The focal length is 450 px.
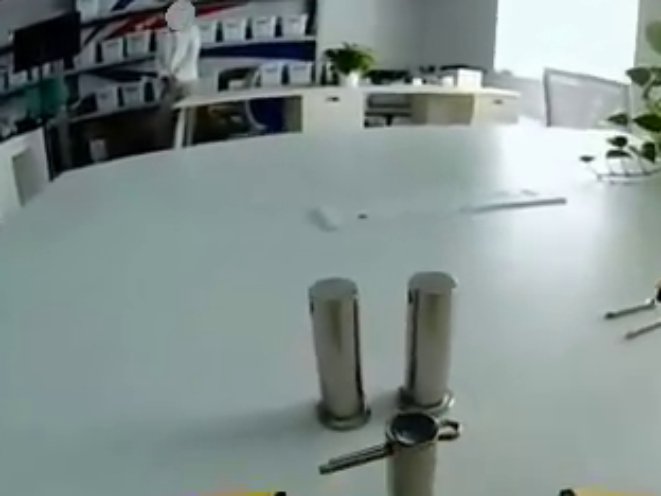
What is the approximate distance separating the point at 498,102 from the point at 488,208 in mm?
2976

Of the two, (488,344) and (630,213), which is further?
(630,213)

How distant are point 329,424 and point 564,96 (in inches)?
65.64

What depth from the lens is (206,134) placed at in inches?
168.70

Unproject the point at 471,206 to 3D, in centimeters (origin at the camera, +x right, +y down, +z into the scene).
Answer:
(15.0, -4.6, 46.6)

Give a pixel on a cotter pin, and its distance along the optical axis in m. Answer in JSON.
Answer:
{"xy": [367, 454], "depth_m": 0.104}

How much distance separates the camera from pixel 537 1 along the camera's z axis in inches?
126.71

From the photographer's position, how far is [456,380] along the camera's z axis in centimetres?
21.1

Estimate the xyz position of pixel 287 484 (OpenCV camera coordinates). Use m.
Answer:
(-0.020, 0.092, 0.160)

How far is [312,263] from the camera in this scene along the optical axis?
34.6 cm

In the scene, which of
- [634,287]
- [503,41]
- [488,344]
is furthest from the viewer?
[503,41]

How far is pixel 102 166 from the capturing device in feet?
2.772

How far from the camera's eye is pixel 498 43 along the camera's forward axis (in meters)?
3.842

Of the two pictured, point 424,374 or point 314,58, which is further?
point 314,58

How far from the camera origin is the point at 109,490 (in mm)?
156

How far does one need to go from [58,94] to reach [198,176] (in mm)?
3796

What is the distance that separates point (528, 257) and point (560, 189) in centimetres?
25.2

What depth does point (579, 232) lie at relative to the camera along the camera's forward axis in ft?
1.299
